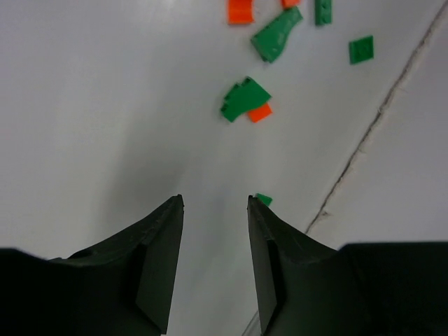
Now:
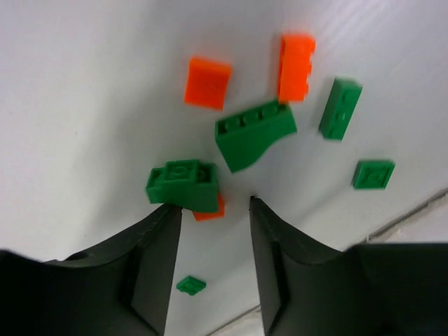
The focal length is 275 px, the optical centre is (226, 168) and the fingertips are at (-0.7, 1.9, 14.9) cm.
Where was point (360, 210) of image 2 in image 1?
[363, 84]
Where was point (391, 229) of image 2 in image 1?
[392, 93]
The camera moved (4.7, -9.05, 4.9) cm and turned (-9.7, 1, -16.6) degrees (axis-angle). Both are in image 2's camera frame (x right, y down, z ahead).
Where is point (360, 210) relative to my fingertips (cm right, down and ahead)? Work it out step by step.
Same point in image 1: (363, 84)
Lens distortion: small
Corrected for the turn = (363, 84) rotated by (9.7, -1, 16.6) degrees = (390, 77)
Parallax in y = 77 - 210 = -133 px
Pixels from centre = 77 - 168 = -91 px
Depth = (focal length * move down - pixels from centre * move ahead) / parallax = (275 * (-9.05) - (-91) * 4.9) / (-133) = (-2488.75 - (-445.9)) / (-133) = -2042.85 / (-133) = 15.4 cm
Right of the camera = (x - centre x) * depth / focal length = (360 - 226) * 15.4 / 275 = 7.5 cm
Down from the camera = (y - centre y) * depth / focal length = (210 - 168) * 15.4 / 275 = 2.4 cm
Offset = (right, down, depth) - fingertips = (7.5, 2.4, 15.4) - (-0.7, 1.9, 14.9) = (8.2, 0.5, 0.5) cm
Between the fingers? no
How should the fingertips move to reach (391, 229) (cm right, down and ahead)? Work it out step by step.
Same point in image 1: (392, 93)
Lens distortion: small
Corrected for the turn = (392, 93) rotated by (9.7, -1, 16.6) degrees = (415, 95)
Parallax in y = 95 - 229 = -134 px
Pixels from centre = 95 - 168 = -73 px
Depth = (focal length * move down - pixels from centre * move ahead) / parallax = (275 * (-9.05) - (-73) * 4.9) / (-134) = (-2488.75 - (-357.7)) / (-134) = -2131.05 / (-134) = 15.9 cm
Right of the camera ≈ 9.7 cm
Down from the camera ≈ 3.6 cm
Offset = (right, down, depth) - fingertips = (9.7, 3.6, 15.9) - (-0.7, 1.9, 14.9) = (10.4, 1.7, 1.0) cm
Between the fingers? no
